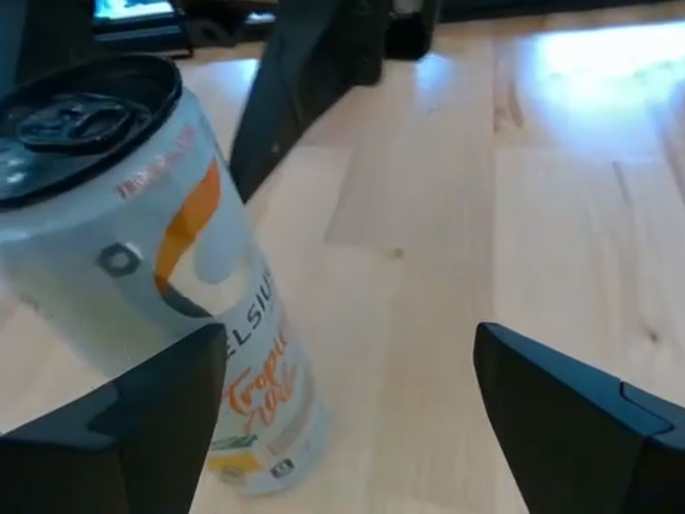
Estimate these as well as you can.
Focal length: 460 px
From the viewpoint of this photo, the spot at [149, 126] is 84 mm away.
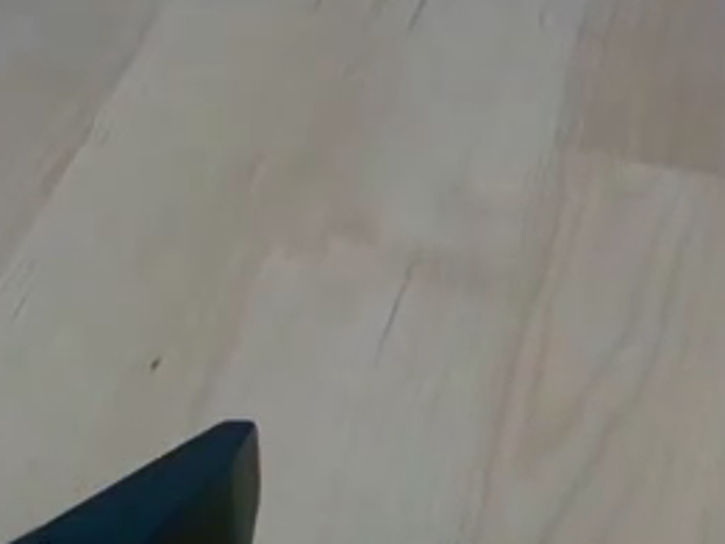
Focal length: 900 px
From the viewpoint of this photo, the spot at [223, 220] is 180 mm away.
